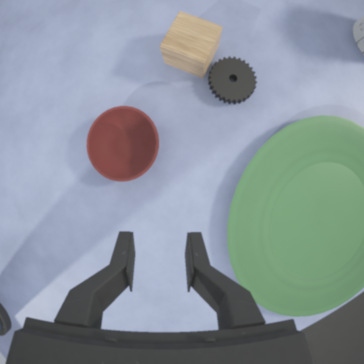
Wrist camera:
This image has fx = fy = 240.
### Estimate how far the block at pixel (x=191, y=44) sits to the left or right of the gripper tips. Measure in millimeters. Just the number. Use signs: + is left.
-30

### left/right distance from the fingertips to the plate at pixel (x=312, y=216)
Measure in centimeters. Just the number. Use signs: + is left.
-18.5

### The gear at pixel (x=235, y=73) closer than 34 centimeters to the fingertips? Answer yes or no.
Yes

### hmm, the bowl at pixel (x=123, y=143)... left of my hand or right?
left

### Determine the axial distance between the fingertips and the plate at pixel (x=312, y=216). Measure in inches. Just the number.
4.0

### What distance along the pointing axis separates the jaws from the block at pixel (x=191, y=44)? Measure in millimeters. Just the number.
171

